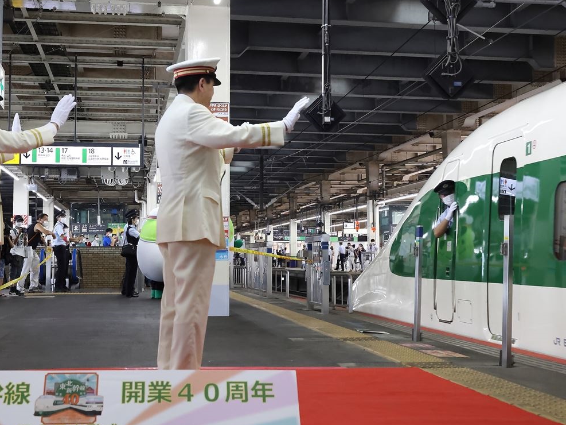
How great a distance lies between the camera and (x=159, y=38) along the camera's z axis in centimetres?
1416

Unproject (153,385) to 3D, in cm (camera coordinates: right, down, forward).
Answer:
(-53, 71, 277)

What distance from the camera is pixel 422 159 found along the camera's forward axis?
3248 centimetres

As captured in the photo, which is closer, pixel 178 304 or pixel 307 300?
pixel 178 304

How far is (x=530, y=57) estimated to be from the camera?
623 inches

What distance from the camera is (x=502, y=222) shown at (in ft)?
22.7

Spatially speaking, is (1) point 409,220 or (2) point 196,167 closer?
(2) point 196,167

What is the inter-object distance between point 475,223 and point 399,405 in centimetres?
393

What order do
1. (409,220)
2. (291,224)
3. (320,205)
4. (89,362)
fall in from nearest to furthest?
(89,362)
(409,220)
(320,205)
(291,224)

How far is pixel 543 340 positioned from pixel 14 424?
4774mm

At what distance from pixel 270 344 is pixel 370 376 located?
2.03 m

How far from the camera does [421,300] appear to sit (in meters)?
8.17

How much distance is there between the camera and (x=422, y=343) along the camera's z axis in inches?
283

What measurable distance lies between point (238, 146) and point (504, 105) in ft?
60.1

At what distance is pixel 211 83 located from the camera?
363 cm

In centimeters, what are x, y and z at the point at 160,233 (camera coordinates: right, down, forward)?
(-61, 10, 338)

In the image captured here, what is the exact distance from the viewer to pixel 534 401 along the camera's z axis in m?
4.22

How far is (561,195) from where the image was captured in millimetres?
6001

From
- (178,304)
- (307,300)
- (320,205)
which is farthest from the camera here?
(320,205)

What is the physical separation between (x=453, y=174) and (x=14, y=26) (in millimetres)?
10027

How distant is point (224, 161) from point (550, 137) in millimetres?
3620

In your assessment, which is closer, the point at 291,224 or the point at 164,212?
the point at 164,212

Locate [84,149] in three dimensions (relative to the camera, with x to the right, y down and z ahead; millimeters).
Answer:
(-4377, -1394, 14808)
